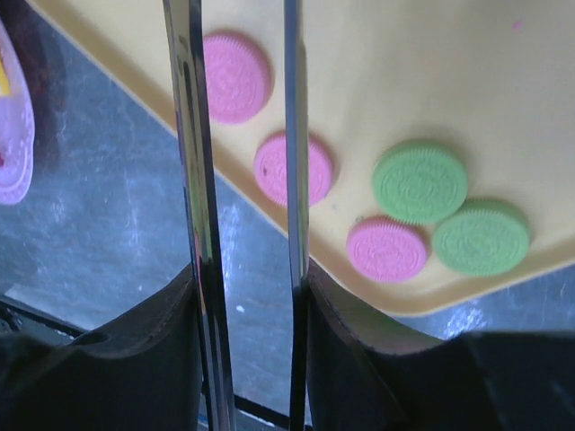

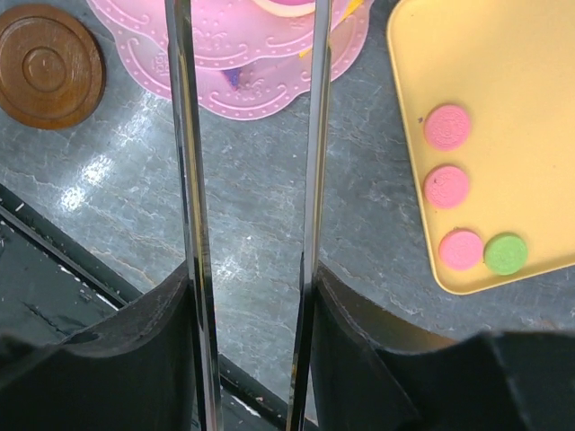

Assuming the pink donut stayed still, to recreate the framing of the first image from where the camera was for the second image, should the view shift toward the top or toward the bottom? Toward the top
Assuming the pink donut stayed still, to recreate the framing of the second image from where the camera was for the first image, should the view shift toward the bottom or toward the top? Toward the bottom
